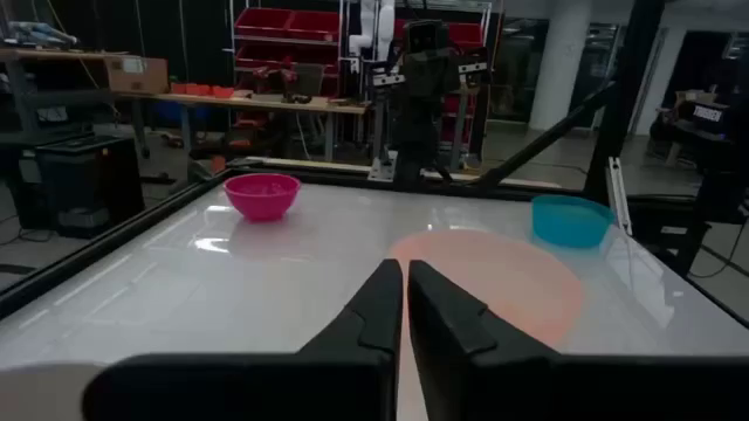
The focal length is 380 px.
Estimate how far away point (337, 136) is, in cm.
343.1
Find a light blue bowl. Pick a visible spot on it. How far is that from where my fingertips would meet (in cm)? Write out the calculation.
Where the fingertips would meet: at (412, 280), depth ≈ 11.0 cm
Light blue bowl: at (574, 221), depth ≈ 56.4 cm
Forward = object depth - fingertip depth = 56.4 - 11.0 = 45.4 cm
Right of the fingertips ≈ 28.4 cm
Down from the fingertips ≈ -0.8 cm
Total distance = √(forward² + right² + down²) = √(45.4² + 28.4² + (-0.8)²) = 53.6 cm
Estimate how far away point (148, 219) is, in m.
0.555
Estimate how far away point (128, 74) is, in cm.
255.7
